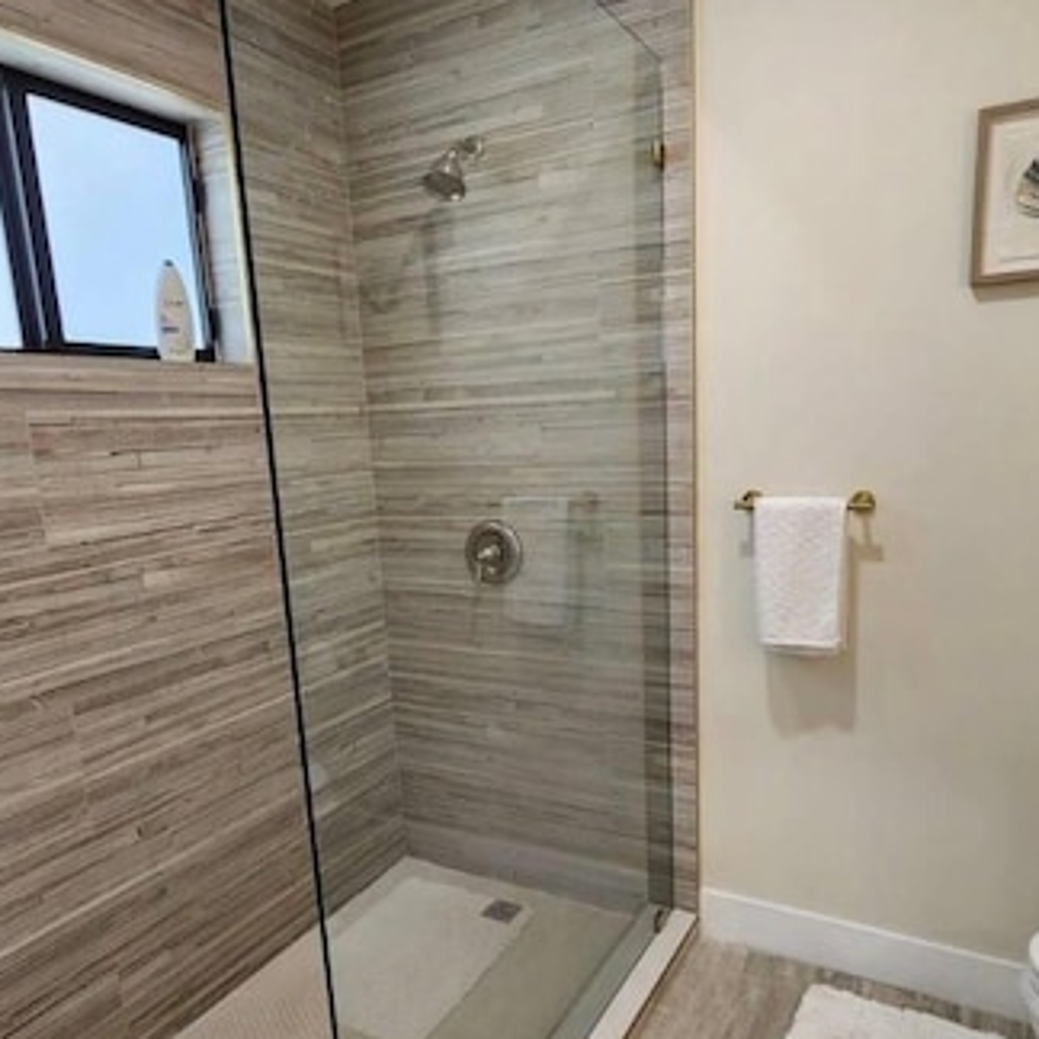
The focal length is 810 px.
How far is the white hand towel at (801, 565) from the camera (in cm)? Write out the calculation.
Endpoints: (801, 495), (798, 652)
Real size ≈ 34.4 cm
Apparent size = sqrt((801 - 798)^2 + (652 - 495)^2) = 157 px
Depth = focal length * real size / apparent size = 810 * 34.4 / 157 = 177.5 cm
